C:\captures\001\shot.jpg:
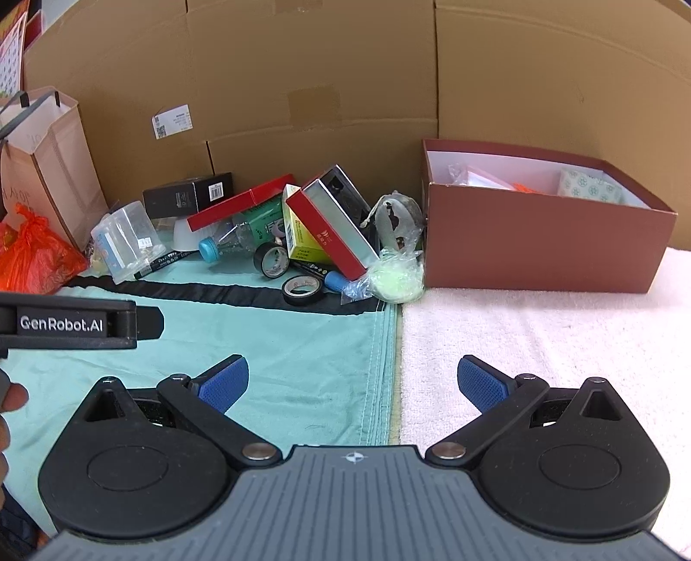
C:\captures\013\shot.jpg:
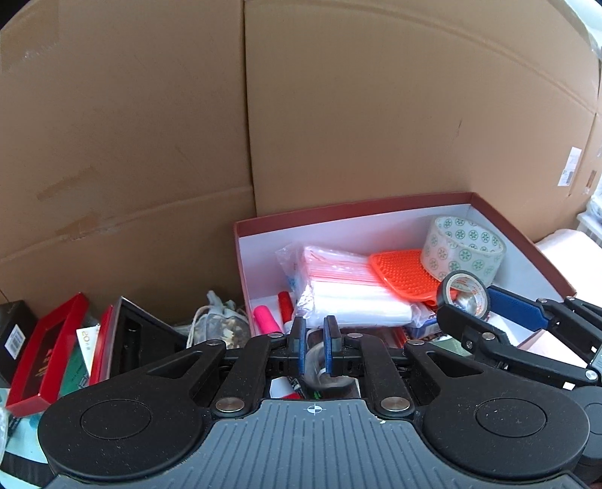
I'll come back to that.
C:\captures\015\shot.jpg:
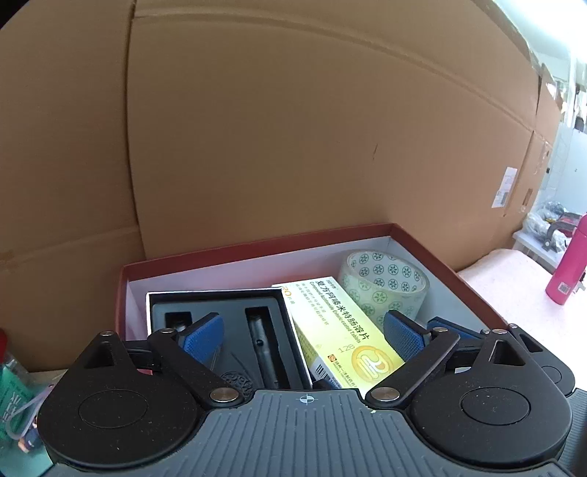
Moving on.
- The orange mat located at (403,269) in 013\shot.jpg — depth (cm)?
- Roughly 26.9 centimeters.
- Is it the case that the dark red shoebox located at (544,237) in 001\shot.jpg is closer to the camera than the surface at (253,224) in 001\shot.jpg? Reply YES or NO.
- YES
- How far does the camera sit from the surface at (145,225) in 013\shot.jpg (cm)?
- The depth is 21.3 centimeters.
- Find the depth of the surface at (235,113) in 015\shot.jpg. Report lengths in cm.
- I'd estimate 16.8 centimeters.
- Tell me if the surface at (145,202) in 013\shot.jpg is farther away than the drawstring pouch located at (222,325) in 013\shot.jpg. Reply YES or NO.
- NO
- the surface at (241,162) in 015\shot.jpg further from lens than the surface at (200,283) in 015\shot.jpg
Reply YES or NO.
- NO
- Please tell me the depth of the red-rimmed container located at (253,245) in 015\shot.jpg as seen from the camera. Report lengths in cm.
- Roughly 23.1 centimeters.
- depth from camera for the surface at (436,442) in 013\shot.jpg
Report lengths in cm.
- The surface at (436,442) in 013\shot.jpg sits about 4.4 centimeters away.
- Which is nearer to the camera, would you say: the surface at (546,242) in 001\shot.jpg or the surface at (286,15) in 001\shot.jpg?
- That would be the surface at (546,242) in 001\shot.jpg.
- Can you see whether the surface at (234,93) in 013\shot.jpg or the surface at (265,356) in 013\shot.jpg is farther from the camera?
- The more distant is the surface at (234,93) in 013\shot.jpg.
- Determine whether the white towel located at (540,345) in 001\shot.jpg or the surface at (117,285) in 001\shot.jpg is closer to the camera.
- Should be the white towel located at (540,345) in 001\shot.jpg.
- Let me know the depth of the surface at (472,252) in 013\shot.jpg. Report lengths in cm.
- About 23.3 centimeters from the camera.
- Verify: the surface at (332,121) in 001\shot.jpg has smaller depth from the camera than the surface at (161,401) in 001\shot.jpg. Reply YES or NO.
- NO
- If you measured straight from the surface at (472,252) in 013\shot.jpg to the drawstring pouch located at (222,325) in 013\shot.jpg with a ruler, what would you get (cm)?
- Straight line: 23.7 centimeters.
